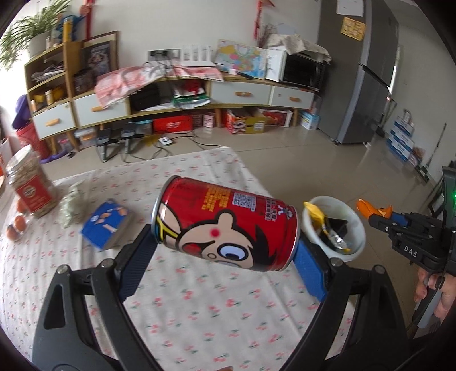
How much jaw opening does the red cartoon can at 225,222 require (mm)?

46 mm.

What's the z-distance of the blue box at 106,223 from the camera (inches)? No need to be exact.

10 in.

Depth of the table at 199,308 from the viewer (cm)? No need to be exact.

19 cm.

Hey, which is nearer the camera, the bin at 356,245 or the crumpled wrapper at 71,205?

The crumpled wrapper.

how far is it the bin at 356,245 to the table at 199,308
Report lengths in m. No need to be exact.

0.38 m.

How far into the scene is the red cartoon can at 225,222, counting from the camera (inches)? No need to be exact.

4 in.

